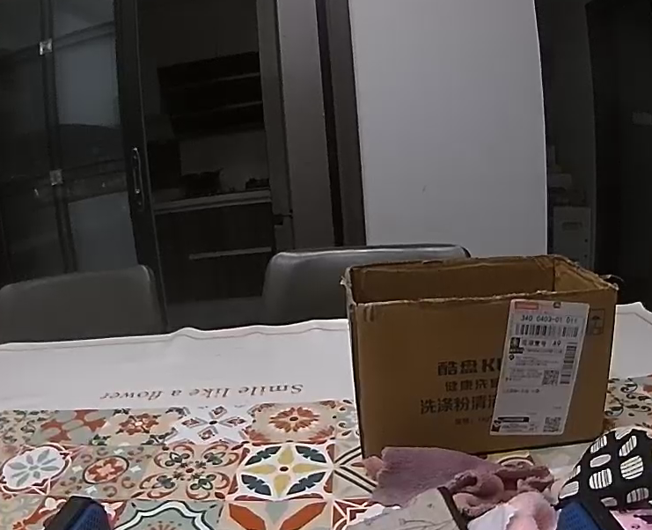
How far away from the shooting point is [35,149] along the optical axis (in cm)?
177.6

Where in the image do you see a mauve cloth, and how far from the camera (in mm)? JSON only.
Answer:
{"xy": [428, 467], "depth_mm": 398}

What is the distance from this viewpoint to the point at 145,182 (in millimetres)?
1764

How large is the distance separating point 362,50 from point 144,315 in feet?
3.480

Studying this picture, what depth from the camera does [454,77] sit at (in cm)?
155.6

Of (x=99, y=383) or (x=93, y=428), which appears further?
(x=99, y=383)

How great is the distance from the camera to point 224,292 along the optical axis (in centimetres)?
363.0

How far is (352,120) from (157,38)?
2.518 meters

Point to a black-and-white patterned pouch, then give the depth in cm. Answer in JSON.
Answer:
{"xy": [626, 471], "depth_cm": 30.5}

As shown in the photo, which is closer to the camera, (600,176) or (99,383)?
(99,383)

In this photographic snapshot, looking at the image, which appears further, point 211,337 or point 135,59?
point 135,59

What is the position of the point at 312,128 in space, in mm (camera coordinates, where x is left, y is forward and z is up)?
(43, 1736, 446)

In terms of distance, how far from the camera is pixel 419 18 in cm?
152.4

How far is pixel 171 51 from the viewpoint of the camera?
3487mm

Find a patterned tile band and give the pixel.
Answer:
(164, 471)

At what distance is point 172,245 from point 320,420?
10.677 ft

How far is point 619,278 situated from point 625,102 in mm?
1156

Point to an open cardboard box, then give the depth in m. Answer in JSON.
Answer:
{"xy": [481, 357], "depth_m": 0.427}

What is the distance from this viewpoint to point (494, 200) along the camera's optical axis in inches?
63.85

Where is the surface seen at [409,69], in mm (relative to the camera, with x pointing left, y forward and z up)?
(-248, 1560, 600)

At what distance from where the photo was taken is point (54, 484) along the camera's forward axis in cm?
44.5
